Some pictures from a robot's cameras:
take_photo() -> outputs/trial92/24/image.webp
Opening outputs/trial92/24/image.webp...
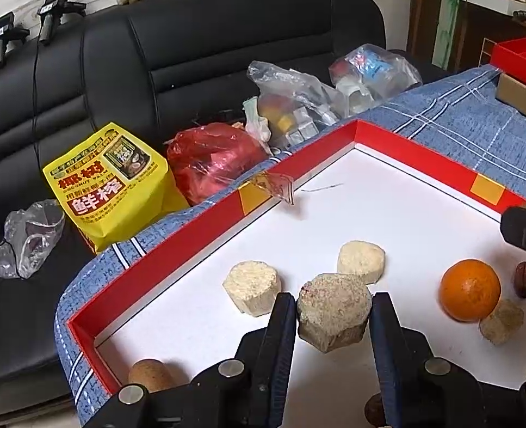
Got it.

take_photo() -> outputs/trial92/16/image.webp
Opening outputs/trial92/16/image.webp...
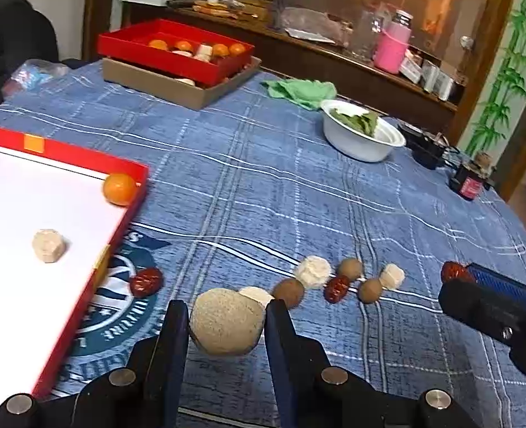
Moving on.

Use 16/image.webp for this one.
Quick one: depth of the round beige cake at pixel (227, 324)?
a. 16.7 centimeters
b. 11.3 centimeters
b
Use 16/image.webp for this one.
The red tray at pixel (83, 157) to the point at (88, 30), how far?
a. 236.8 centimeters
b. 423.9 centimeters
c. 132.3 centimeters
c
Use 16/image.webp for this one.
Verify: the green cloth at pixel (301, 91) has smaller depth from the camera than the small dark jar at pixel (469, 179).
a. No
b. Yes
a
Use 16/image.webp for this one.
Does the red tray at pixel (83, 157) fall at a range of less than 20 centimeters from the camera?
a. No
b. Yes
a
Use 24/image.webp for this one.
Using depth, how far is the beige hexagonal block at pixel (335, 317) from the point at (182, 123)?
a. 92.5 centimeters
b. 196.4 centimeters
a
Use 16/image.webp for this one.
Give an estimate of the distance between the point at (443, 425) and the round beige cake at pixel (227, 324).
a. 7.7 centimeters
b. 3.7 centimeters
a
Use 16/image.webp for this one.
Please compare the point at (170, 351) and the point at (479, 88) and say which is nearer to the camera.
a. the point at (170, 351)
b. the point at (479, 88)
a
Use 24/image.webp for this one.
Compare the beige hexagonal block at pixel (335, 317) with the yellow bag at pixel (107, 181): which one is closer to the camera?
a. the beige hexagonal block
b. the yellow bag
a
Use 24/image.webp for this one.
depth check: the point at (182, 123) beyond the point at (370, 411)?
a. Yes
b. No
a
